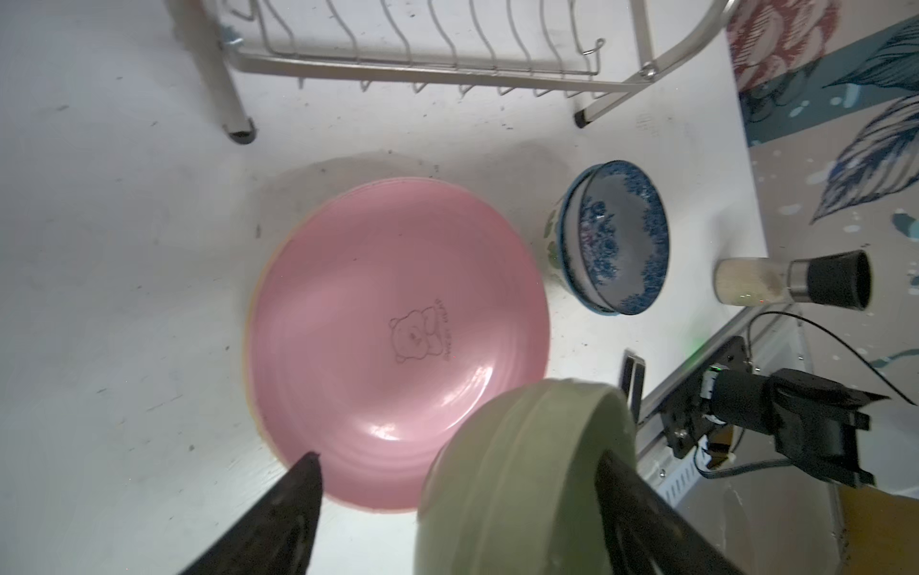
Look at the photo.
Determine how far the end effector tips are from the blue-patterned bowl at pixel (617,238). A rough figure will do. Approximately 28 centimetres.
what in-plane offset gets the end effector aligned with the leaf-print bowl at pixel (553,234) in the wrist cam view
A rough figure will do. 8 centimetres to the right, then 0 centimetres up.
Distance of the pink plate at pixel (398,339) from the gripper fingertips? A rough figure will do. Approximately 14 centimetres.
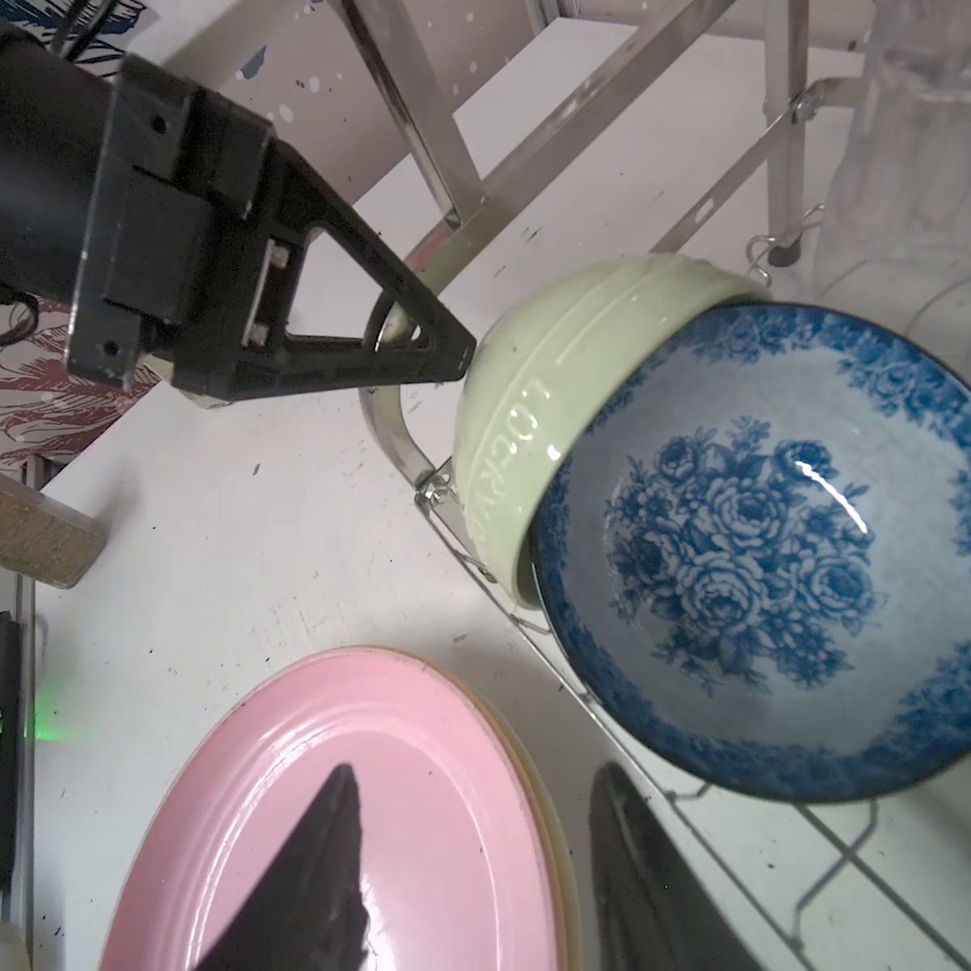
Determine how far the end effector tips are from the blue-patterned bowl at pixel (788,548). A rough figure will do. Approximately 11 centimetres.
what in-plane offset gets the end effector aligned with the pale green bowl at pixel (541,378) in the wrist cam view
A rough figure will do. 2 centimetres to the right, then 5 centimetres up.
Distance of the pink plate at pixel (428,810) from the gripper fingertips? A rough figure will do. Approximately 15 centimetres.
